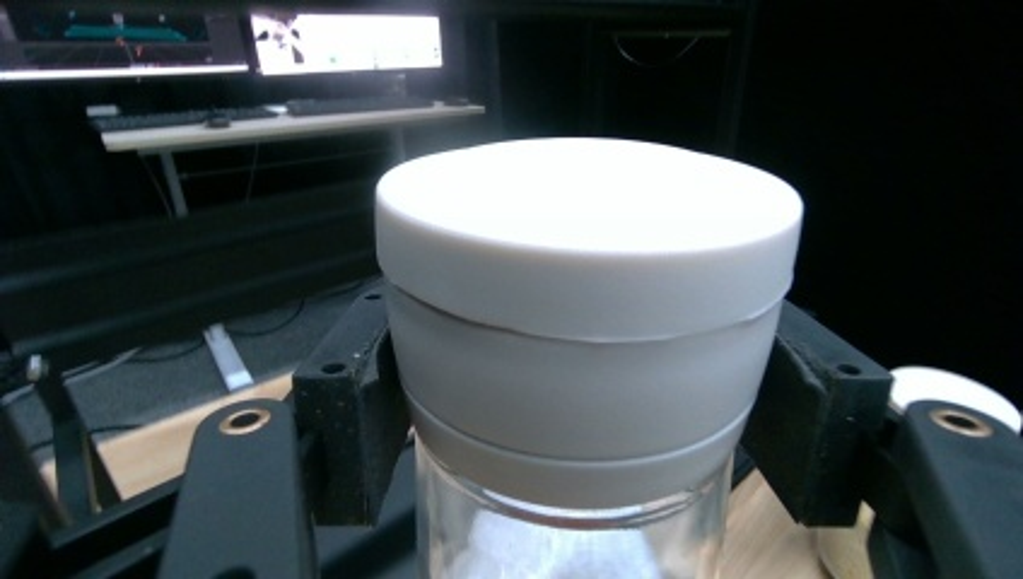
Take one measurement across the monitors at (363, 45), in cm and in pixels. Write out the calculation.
Real size ~ 58.3 cm
Endpoints: (256, 45), (440, 45)
Size in pixels = 440 - 256 = 184 px
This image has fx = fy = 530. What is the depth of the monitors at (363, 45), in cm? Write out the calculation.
Distance from the camera = focal length * real size / size in pixels = 530 * 58.3 / 184 = 167.9 cm
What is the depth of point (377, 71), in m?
1.758
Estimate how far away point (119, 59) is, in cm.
138.8
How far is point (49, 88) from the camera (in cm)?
140.3
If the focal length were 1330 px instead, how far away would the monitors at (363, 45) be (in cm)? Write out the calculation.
Distance from the camera = focal length * real size / size in pixels = 1330 * 58.3 / 184 = 421.4 cm
